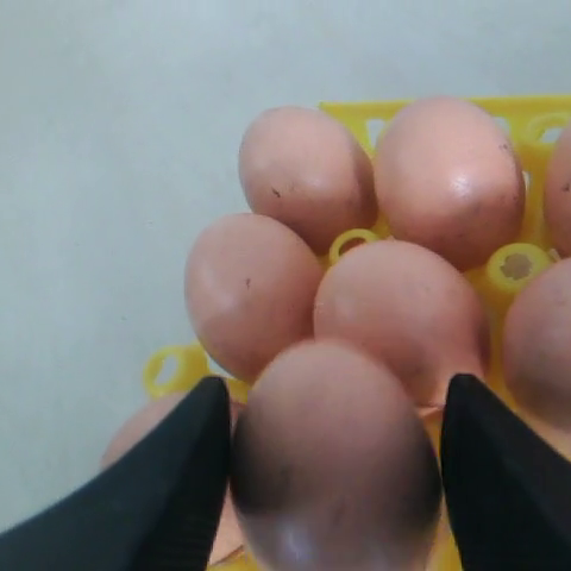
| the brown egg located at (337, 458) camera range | 100 millimetres |
